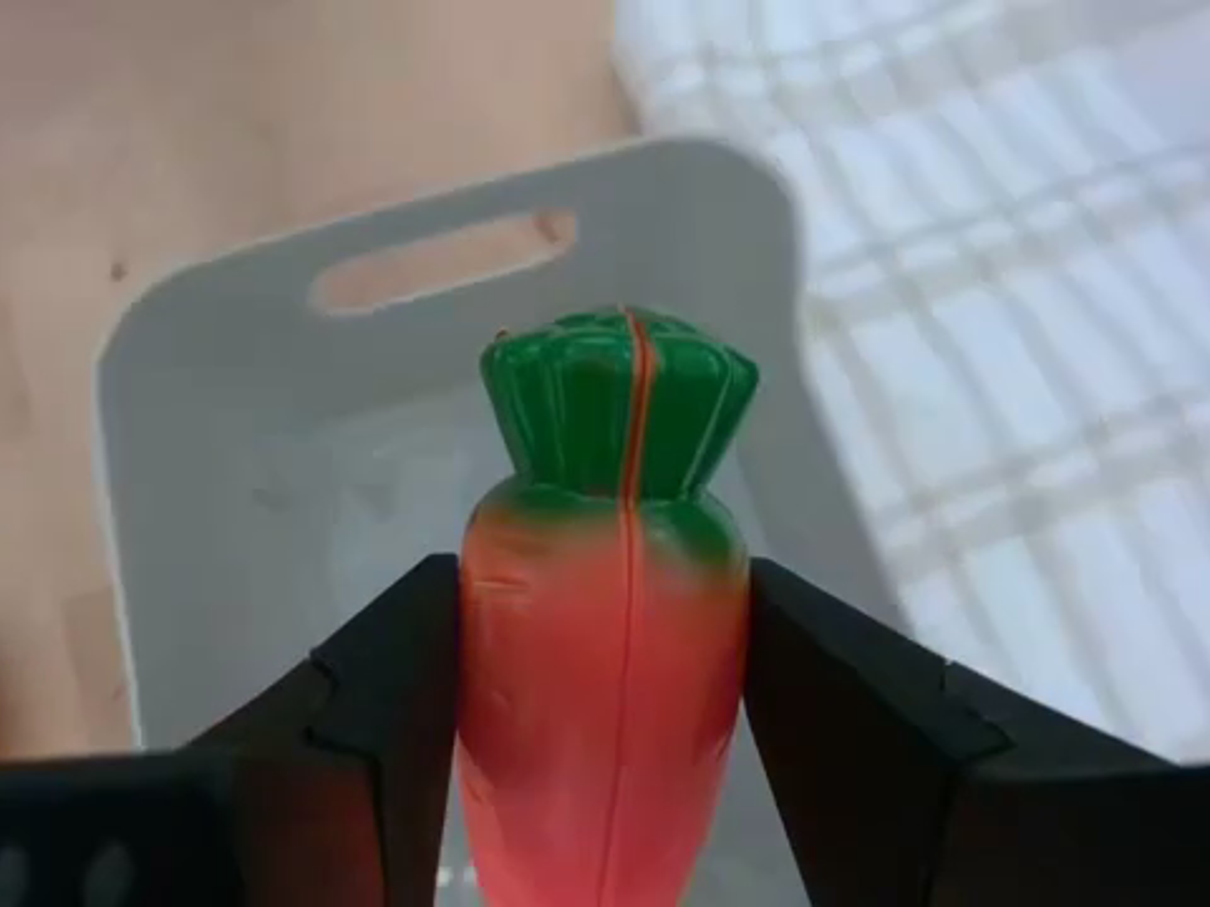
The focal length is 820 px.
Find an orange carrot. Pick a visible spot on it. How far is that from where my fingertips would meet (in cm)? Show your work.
Where the fingertips would meet: at (616, 603), depth ≈ 11.0 cm
Orange carrot: at (606, 694), depth ≈ 8.1 cm
Ahead = object depth − fingertip depth = 8.1 − 11.0 = -2.9 cm
Right of the fingertips ≈ -0.4 cm
Down from the fingertips ≈ 0.4 cm
Distance = √(ahead² + right² + down²) = √((-2.9)² + (-0.4)² + 0.4²) = 3.0 cm
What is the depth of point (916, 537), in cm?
18.9
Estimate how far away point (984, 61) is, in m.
0.237
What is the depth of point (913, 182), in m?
0.221
